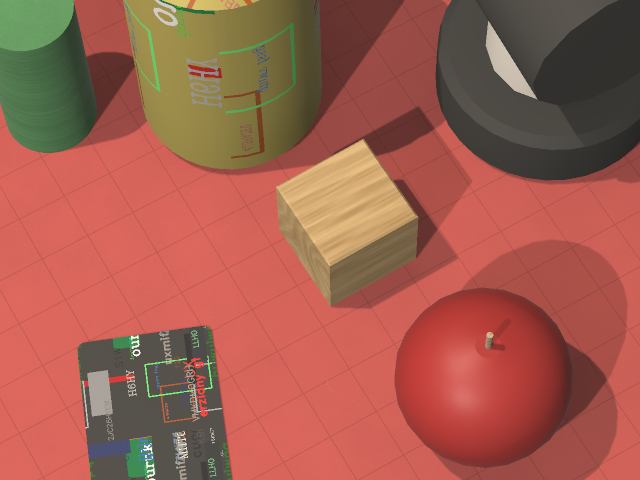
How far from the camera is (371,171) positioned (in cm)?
85.9

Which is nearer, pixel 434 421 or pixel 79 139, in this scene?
pixel 434 421

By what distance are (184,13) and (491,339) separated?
0.162 meters

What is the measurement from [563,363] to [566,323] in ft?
0.204

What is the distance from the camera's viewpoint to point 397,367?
826mm

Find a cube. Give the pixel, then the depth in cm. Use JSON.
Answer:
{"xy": [347, 222], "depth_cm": 85.0}

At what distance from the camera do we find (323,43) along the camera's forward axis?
0.932 metres

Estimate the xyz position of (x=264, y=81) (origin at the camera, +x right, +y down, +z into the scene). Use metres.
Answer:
(-0.021, -0.061, 0.841)

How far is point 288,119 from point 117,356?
11.7 centimetres

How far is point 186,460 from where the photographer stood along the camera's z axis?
33.52 inches

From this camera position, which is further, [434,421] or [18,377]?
[18,377]

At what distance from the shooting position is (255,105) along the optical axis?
33.66 inches

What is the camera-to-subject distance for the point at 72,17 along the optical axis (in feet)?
2.763

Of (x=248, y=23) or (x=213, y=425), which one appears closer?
(x=248, y=23)

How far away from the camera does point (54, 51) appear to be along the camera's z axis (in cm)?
84.3

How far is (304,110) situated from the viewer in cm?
88.8

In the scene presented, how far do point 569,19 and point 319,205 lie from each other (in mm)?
127

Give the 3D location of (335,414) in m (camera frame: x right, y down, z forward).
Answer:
(0.006, 0.069, 0.859)
